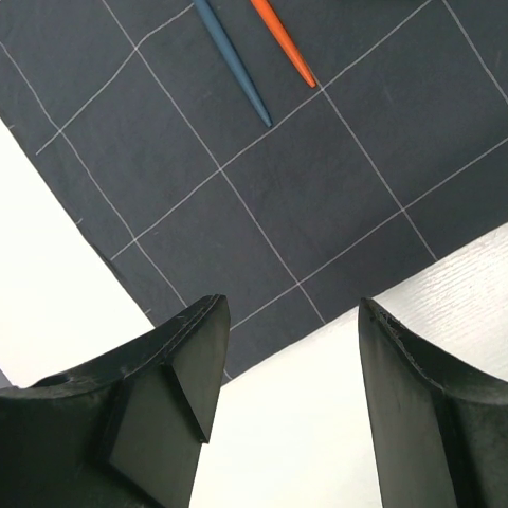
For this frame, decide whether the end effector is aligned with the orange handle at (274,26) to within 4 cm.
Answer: yes
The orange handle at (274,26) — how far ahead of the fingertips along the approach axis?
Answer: 19.9 cm
